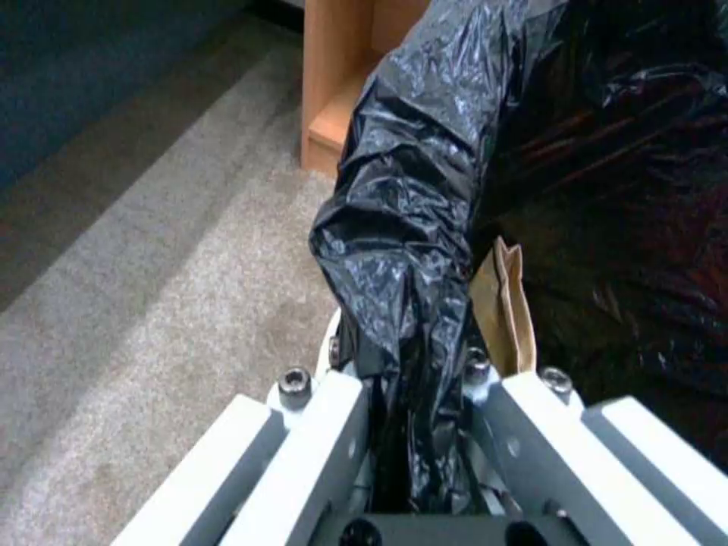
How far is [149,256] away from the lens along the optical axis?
0.540 m

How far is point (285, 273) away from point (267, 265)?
0.030m

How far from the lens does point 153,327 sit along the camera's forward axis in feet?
1.588

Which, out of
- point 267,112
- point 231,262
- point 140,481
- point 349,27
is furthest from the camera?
point 267,112

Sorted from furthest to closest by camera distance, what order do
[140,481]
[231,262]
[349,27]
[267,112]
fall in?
[267,112] > [349,27] > [231,262] > [140,481]

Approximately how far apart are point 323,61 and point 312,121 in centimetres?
7.5

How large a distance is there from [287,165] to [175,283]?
261 mm

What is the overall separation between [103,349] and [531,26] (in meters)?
0.521

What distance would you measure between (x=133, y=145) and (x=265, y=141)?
0.232 meters

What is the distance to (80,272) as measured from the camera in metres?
0.511

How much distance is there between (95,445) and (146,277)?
0.182 m

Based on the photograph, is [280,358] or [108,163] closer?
[280,358]

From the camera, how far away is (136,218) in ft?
1.883

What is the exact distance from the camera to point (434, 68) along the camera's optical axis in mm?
132

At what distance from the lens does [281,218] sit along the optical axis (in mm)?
618

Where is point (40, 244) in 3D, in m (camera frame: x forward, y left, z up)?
(0.525, 0.460, 0.028)

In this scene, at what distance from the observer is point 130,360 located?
45.7 cm

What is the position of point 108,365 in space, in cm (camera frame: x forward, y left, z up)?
(45.0, 31.0, -8.8)

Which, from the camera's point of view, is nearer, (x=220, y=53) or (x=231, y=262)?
(x=231, y=262)

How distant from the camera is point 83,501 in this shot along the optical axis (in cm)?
37.3

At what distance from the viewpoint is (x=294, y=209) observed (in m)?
0.631

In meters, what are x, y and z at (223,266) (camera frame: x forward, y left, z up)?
(0.550, 0.207, 0.005)

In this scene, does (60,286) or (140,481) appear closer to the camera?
(140,481)
